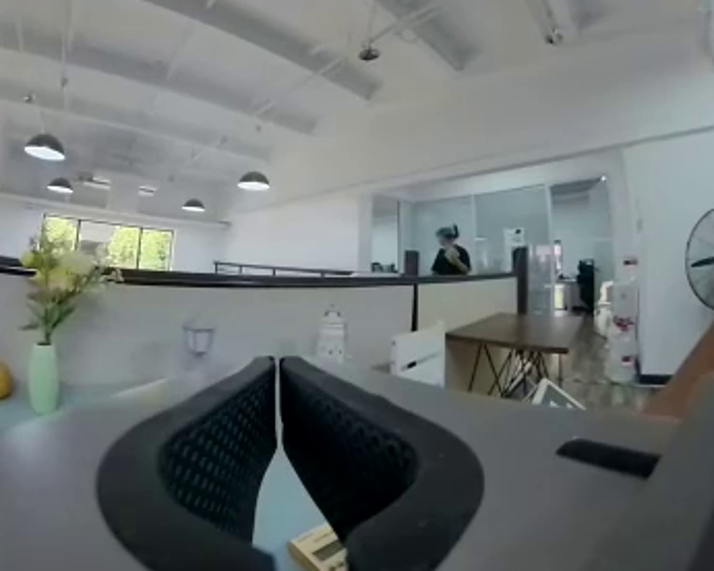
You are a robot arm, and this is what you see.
camera distance: point <491, 197> less than point <170, 108>?
A. Yes
B. No
B
camera distance: point <19, 338> less than point <123, 176>?
A. No
B. Yes
B
camera distance: point <38, 164> less than point <305, 288>?
A. No
B. Yes
A
Give the depth of point <445, 176> relative to the camera.
A. 91 centimetres
B. 241 centimetres
C. 148 centimetres
D. 393 centimetres
D
